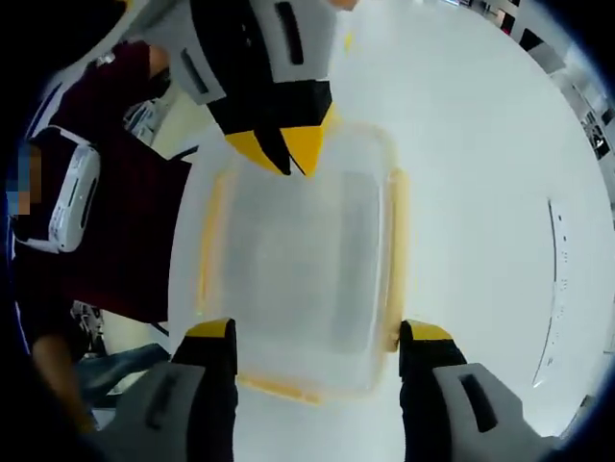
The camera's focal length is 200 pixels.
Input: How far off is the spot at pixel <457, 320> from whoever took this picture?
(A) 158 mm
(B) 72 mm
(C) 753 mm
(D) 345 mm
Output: (A) 158 mm
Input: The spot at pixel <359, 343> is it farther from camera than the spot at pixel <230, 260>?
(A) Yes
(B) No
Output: (B) No
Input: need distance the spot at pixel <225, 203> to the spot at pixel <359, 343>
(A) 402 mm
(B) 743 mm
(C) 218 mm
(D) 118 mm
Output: (C) 218 mm
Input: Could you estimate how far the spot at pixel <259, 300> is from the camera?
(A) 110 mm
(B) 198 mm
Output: (B) 198 mm
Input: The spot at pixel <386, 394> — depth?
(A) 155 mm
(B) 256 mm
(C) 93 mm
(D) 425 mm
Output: (A) 155 mm
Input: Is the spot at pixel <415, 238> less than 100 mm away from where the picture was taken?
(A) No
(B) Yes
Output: (A) No
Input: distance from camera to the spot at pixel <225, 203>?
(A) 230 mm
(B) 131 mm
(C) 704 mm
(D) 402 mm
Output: (A) 230 mm
